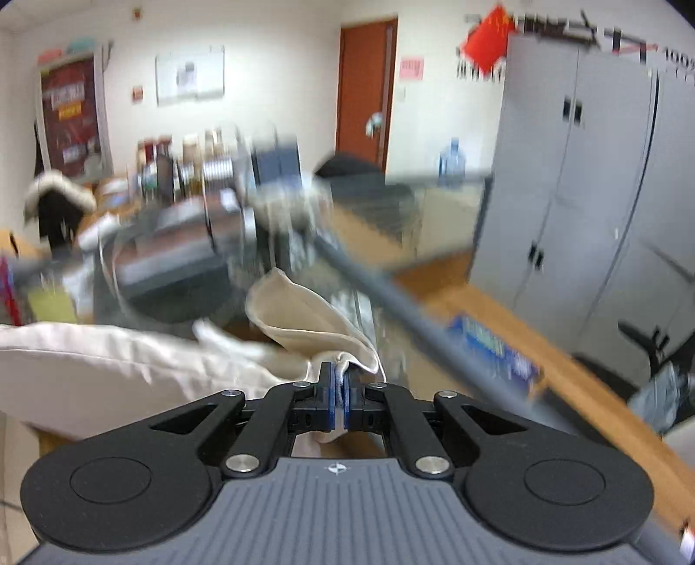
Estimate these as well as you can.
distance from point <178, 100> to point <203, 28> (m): 1.05
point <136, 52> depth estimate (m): 2.62
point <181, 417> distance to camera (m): 0.07
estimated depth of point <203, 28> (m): 2.81
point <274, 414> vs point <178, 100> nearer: point <274, 414>
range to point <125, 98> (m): 2.88
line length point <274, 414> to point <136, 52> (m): 4.67
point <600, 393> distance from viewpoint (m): 0.54
